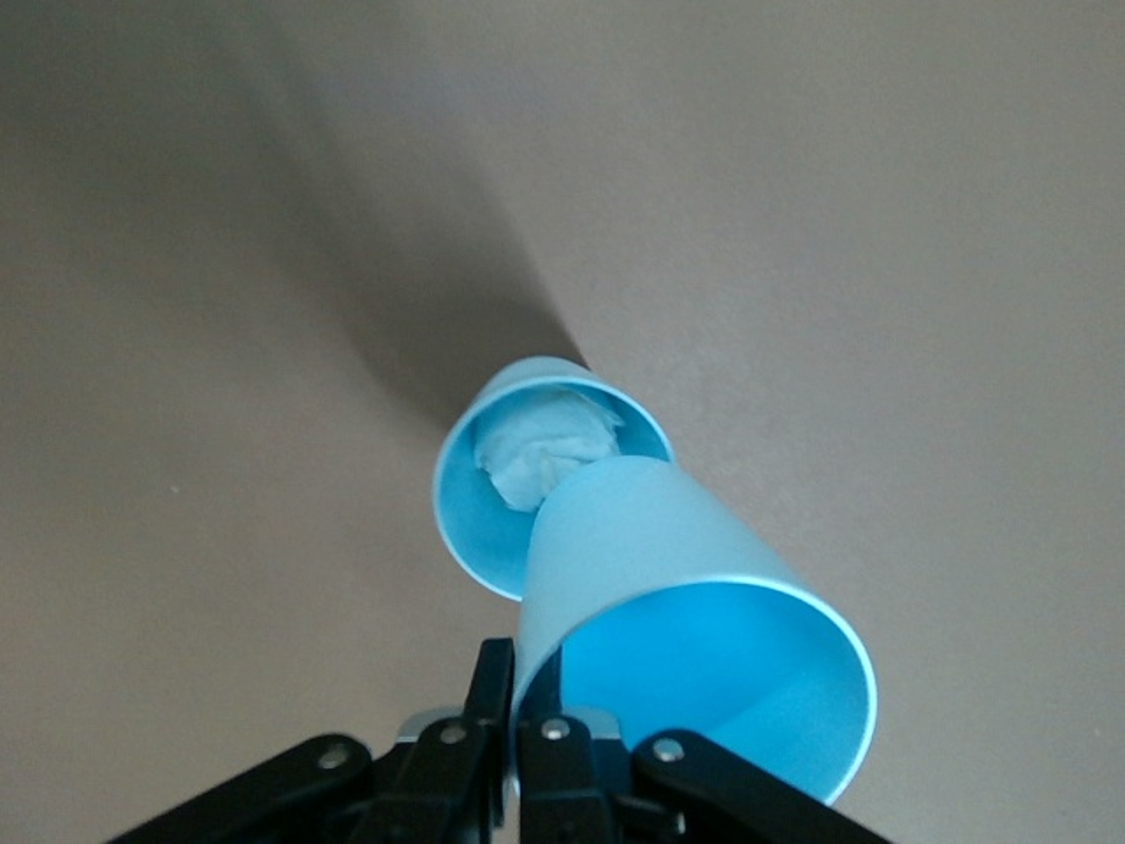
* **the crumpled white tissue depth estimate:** 22.7 cm
